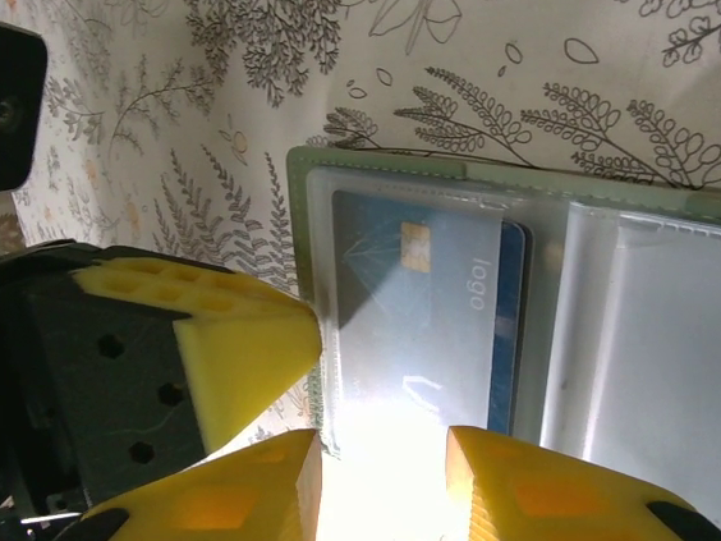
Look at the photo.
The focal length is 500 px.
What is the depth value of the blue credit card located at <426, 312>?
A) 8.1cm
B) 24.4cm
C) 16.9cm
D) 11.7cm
D) 11.7cm
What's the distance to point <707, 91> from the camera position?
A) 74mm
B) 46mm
A) 74mm
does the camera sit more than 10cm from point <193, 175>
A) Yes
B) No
A) Yes
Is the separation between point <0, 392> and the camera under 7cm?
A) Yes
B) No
B) No
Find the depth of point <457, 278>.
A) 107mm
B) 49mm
A) 107mm
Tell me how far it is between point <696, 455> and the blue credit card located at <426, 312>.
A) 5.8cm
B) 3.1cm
A) 5.8cm
